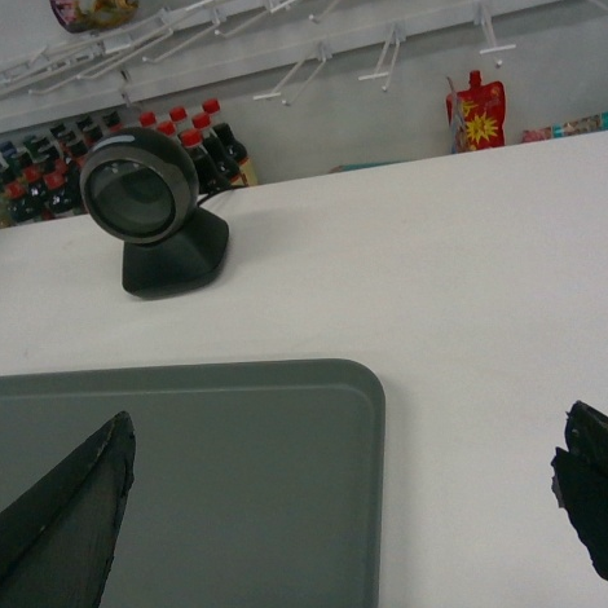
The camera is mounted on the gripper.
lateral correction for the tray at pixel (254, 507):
left
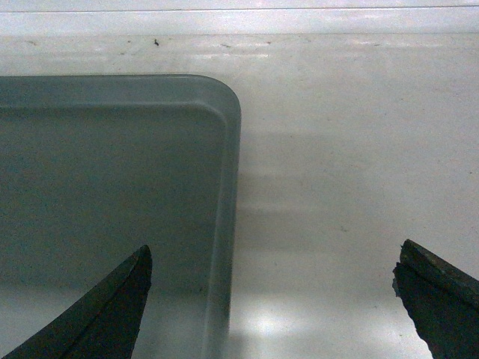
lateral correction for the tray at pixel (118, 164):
left
